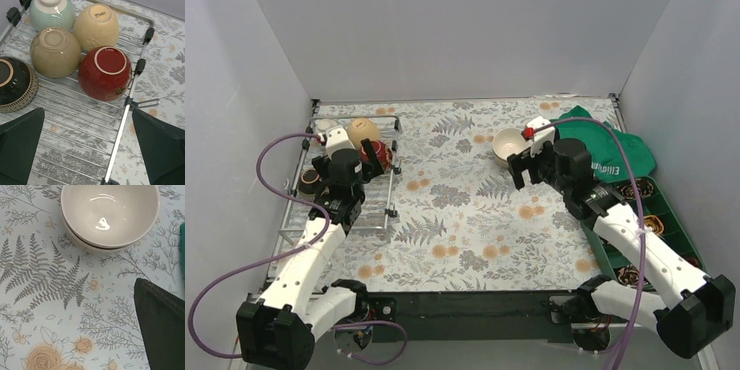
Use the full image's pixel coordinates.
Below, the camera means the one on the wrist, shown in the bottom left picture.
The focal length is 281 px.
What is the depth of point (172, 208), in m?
0.444
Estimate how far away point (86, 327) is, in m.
0.365
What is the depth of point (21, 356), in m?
0.342
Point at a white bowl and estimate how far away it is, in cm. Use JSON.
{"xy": [109, 200], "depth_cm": 37.8}
